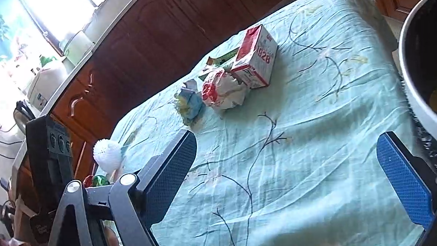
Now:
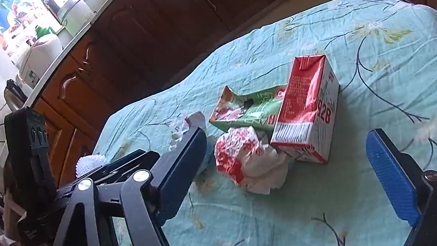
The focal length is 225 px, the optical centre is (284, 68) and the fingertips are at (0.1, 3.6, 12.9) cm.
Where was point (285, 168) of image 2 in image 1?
[243, 91]
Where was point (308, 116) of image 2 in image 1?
[251, 54]
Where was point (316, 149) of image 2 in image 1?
[256, 71]
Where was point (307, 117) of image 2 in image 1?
[250, 54]
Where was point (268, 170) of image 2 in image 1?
[231, 90]
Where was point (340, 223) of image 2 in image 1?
[274, 113]
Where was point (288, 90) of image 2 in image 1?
[242, 45]
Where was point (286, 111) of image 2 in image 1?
[240, 54]
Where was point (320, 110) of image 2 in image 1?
[260, 54]
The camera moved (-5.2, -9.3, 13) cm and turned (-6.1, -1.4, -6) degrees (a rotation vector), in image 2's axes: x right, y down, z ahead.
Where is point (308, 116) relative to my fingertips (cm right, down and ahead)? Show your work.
Match in image 1: (251, 54)
Lens distortion: small
With the camera's turn undone = (251, 54) rotated by (6.1, 1.4, 6) degrees = (259, 27)
Shift in y = 27 − 116 = -89 px
Pixels from centre = 27 − 68 = -41 px
Depth = (focal length × move down − pixels from centre × move ahead) ÷ shift = (225 × (-9.3) − (-41) × 13) ÷ (-89) = (-2092.5 − (-533)) ÷ (-89) = -1559.5 ÷ (-89) = 17.5 cm
Right of the camera = (x − centre x) × depth ÷ focal length = (308 − 284) × 17.5 ÷ 225 = 1.9 cm
Down from the camera = (y − centre y) × depth ÷ focal length = (116 − 68) × 17.5 ÷ 225 = 3.7 cm
From the fingertips = (right, down, depth) − fingertips = (1.9, 3.7, 17.5) − (0.1, 3.6, 12.9) = (1.8, 0.1, 4.6) cm
Between the fingers? no
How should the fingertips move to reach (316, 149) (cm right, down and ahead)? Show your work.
Match in image 1: (256, 71)
Lens distortion: small
With the camera's turn undone = (256, 71) rotated by (6.1, 1.4, 6) degrees = (263, 44)
Shift in y = 44 − 149 = -105 px
Pixels from centre = 44 − 68 = -24 px
Depth = (focal length × move down − pixels from centre × move ahead) ÷ shift = (225 × (-9.3) − (-24) × 13) ÷ (-105) = (-2092.5 − (-312)) ÷ (-105) = -1780.5 ÷ (-105) = 17.0 cm
Right of the camera ≈ 2.5 cm
Down from the camera ≈ 6.5 cm
From the fingertips = (right, down, depth) − fingertips = (2.5, 6.5, 17.0) − (0.1, 3.6, 12.9) = (2.4, 2.9, 4.1) cm
Between the fingers? no
